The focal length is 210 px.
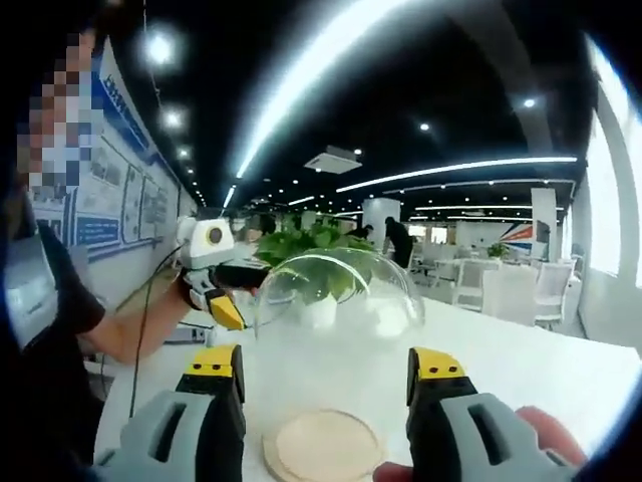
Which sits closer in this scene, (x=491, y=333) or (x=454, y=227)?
(x=491, y=333)

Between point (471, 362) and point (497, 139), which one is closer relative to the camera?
point (471, 362)

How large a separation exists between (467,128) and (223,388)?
3.470 meters

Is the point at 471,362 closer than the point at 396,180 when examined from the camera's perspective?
Yes

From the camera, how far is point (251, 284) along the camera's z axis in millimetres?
273

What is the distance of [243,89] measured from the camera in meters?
1.972

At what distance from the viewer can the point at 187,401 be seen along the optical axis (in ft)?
0.156

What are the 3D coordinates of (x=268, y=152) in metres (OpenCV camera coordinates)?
(-1.216, -1.864, 3.771)

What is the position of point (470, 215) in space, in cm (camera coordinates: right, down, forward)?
(370.3, -82.1, 465.5)

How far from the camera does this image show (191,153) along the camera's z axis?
341.4 centimetres

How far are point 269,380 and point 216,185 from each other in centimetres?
597.2

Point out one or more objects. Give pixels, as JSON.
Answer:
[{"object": "glass cover", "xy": [336, 301]}]

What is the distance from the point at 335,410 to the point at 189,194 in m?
6.692

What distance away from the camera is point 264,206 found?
5633 mm

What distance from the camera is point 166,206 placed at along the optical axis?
3.729m

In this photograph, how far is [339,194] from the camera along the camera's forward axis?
5622 millimetres

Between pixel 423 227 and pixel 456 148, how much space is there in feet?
8.839

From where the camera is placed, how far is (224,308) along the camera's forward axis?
178mm
